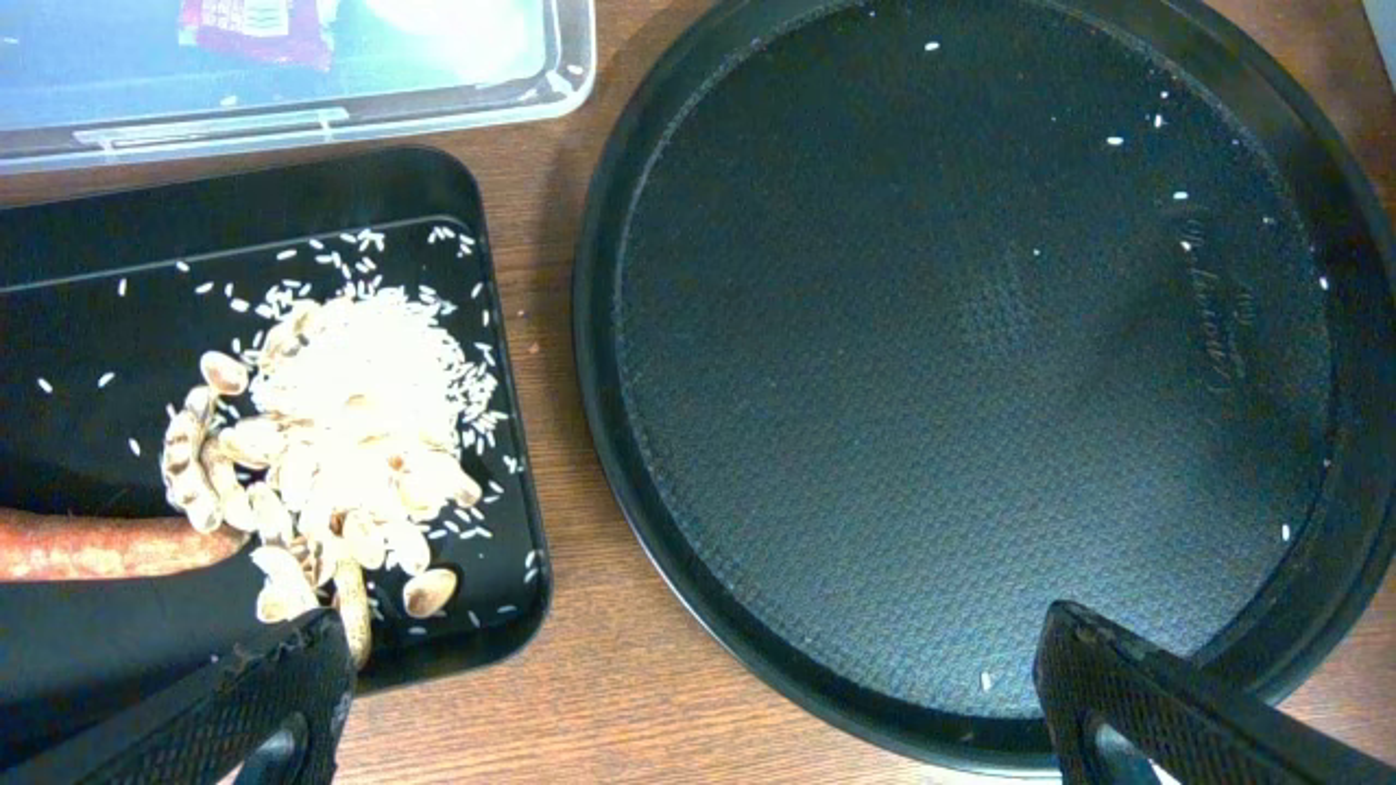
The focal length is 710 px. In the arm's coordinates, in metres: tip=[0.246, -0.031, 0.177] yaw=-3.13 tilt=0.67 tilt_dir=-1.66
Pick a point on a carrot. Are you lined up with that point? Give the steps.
Carrot: at (90, 541)
Going straight down, the gripper lands at: (656, 582)
Gap right in the image ≈ -0.193 m
Gap up in the image ≈ 0.013 m
Image right, in the arm's axes = (cos(yaw), sin(yaw)) = (cos(-3.13), sin(-3.13)) = (-1.000, -0.012)
Image up, in the arm's axes = (-sin(yaw), cos(yaw)) = (0.012, -1.000)
Move = gap right × image right + gap up × image up = -0.193 × (-1.000, -0.012) + 0.013 × (0.012, -1.000) = (0.193, -0.011) m
Goal = tip + move = (0.246, -0.031) + (0.193, -0.011) = (0.439, -0.042) m
Distance to move = √(0.193² + (-0.011)²) = 0.193 m
Lined up (within 0.02 m)? 0.193 ≥ 0.02, so no
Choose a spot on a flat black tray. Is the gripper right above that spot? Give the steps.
Flat black tray: at (131, 306)
Going straight down, the gripper lands at: (656, 582)
Gap right in the image ≈ -0.207 m
Gap up in the image ≈ 0.102 m
Image right, in the arm's axes = (cos(yaw), sin(yaw)) = (cos(-3.13), sin(-3.13)) = (-1.000, -0.012)
Image up, in the arm's axes = (-sin(yaw), cos(yaw)) = (0.012, -1.000)
Move = gap right × image right + gap up × image up = -0.207 × (-1.000, -0.012) + 0.102 × (0.012, -1.000) = (0.208, -0.100) m
Goal = tip + move = (0.246, -0.031) + (0.208, -0.100) = (0.454, -0.131) m
Distance to move = √(0.208² + (-0.100)²) = 0.231 m
Lined up (within 0.02 m)? 0.231 ≥ 0.02, so no
